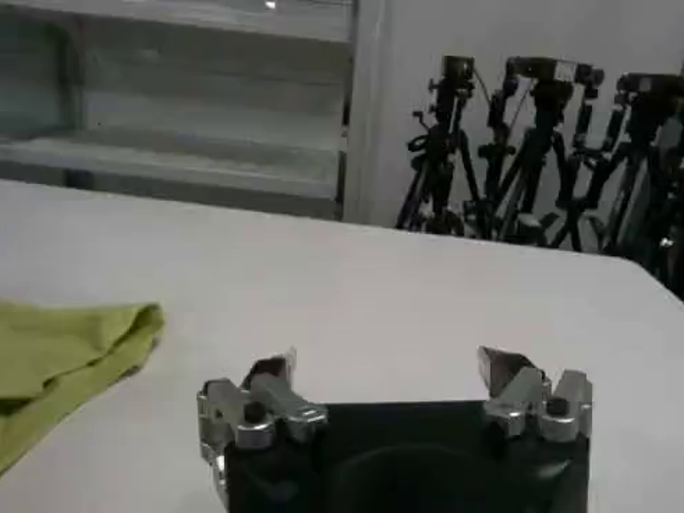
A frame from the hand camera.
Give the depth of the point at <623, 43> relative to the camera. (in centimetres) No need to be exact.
146
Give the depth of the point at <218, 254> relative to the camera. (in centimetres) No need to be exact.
57
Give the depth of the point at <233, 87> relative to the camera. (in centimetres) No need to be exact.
147
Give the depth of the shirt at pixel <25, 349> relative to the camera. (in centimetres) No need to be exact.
37
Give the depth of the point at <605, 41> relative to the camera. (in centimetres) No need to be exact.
147
